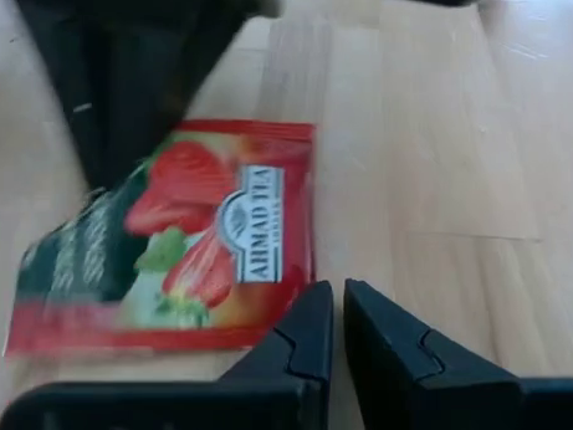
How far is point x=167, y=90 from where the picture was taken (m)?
0.106
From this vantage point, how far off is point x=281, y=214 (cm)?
11.0
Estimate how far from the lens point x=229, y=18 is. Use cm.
12.3
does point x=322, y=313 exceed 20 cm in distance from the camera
No.
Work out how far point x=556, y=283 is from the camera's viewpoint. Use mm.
113
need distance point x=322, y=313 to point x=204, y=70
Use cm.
8.0
